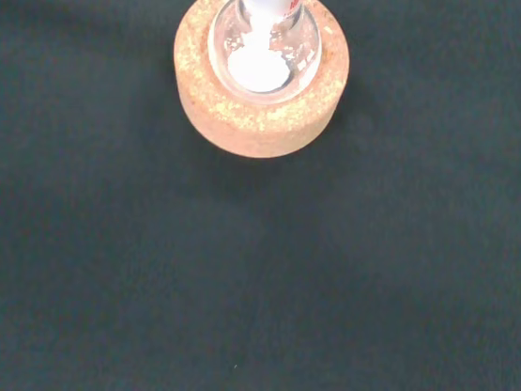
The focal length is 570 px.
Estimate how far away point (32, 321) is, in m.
0.233
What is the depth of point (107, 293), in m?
0.240
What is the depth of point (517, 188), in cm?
28.6
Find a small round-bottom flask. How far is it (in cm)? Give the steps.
Position in the image: (265, 48)
Edges: (215, 18), (320, 45)
Size in pixels = sqrt((320 - 215)^2 + (45 - 18)^2) = 108 px
Physical size: about 4.7 cm
Depth = focal length * physical size / size in pixels = 570 * 4.7 / 108 = 24.8 cm
